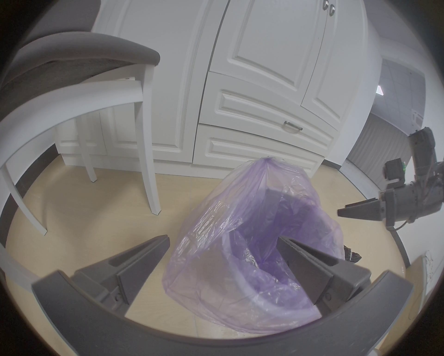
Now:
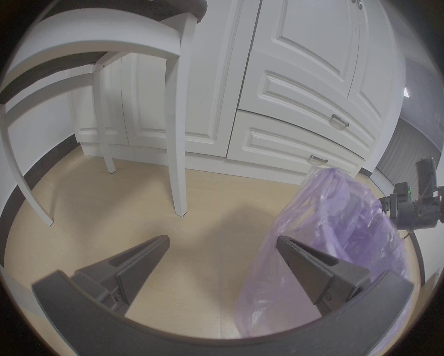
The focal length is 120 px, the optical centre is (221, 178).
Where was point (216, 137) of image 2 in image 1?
[182, 147]
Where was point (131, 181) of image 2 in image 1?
[112, 188]
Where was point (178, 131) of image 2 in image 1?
[147, 153]
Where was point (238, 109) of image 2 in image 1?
[199, 123]
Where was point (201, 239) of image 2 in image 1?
[173, 231]
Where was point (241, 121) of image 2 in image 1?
[202, 133]
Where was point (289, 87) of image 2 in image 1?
[242, 102]
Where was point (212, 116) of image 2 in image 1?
[178, 129]
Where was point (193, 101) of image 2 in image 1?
[160, 117]
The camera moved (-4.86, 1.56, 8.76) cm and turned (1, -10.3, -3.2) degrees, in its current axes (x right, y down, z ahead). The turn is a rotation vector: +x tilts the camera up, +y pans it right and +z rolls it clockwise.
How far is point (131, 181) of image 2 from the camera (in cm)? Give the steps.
In image 1: (112, 188)
Lens distortion: too large to triangulate
Estimated depth ≈ 38.2 cm
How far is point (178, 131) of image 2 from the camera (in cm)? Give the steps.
In image 1: (147, 153)
Lens distortion: too large to triangulate
Estimated depth ≈ 18.2 cm
